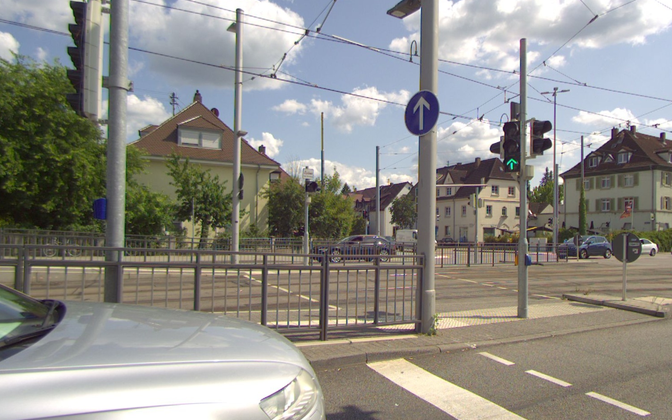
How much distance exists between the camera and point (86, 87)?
18.4 ft

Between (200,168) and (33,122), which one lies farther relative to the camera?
(200,168)

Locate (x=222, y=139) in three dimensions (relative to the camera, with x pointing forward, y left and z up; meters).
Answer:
(33.18, 8.17, 4.94)

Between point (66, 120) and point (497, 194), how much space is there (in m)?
56.7

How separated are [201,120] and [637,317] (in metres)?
30.4

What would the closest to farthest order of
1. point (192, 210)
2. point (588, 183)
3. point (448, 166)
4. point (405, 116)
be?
point (405, 116), point (192, 210), point (588, 183), point (448, 166)

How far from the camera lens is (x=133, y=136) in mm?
30838

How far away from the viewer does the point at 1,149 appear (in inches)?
898

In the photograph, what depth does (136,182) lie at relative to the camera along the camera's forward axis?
87.3 ft

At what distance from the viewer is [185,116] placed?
106ft

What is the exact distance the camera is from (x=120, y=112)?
4481mm

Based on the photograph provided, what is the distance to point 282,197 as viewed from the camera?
31145 millimetres

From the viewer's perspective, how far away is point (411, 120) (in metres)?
6.11

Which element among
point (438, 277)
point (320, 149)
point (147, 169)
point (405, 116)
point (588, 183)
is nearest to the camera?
point (405, 116)

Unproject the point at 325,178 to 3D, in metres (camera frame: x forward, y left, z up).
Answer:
(36.80, 0.80, 2.51)

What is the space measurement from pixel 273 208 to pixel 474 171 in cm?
4523

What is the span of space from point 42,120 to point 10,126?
1.40 m

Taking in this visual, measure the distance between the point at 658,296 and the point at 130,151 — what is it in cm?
2515

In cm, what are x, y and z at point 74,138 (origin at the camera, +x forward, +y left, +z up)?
(2383, 1325, 348)

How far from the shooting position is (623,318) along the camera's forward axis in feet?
22.7

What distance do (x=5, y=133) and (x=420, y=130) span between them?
23710 millimetres

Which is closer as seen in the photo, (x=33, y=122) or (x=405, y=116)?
(x=405, y=116)

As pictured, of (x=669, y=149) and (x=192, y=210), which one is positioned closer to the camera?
(x=192, y=210)
